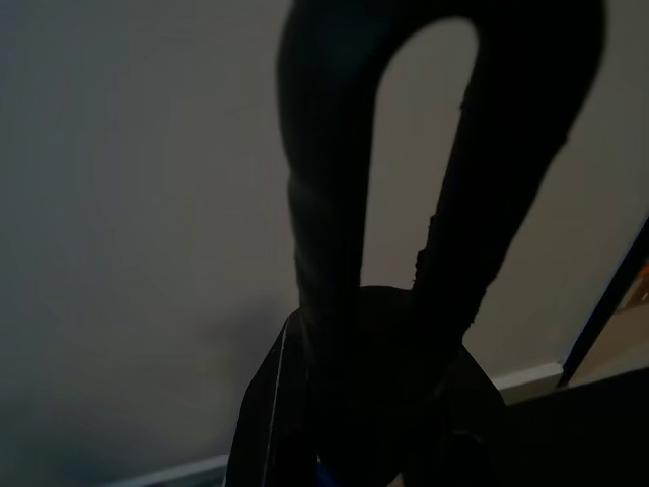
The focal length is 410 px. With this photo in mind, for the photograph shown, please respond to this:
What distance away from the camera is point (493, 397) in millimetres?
70

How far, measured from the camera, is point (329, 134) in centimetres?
4.9

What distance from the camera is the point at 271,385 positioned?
70 millimetres

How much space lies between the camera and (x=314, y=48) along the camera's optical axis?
0.129 ft

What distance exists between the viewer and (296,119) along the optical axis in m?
0.049

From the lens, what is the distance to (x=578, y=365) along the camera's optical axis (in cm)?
71.5

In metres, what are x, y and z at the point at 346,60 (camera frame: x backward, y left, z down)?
(-0.041, -0.002, -0.018)

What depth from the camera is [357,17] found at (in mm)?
37

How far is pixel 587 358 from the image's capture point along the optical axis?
28.07 inches

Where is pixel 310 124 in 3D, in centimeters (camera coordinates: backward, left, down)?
(-4.8, 0.2, -1.3)

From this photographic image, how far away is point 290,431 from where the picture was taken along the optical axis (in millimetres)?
63
